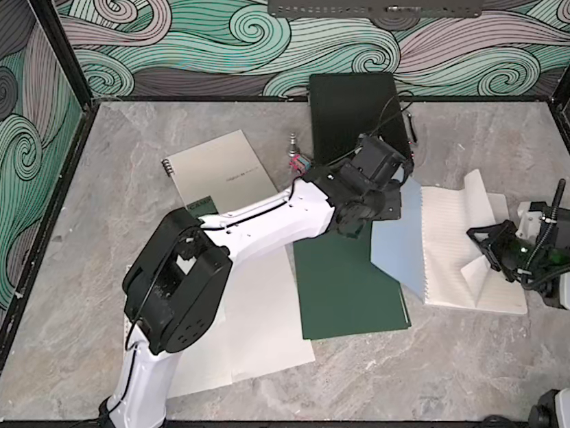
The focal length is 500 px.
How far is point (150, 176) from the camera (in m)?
1.094
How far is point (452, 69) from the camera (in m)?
1.225
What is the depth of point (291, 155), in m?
1.119
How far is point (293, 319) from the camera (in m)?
0.902
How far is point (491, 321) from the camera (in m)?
0.886
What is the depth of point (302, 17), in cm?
109.8
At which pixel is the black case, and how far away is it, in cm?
(345, 106), 116.6 cm
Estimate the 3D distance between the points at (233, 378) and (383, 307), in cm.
28.6
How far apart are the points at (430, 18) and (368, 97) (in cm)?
22.7
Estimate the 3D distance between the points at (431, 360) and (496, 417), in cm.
12.3
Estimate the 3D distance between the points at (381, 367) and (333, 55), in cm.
68.4
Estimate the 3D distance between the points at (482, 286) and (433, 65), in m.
0.547
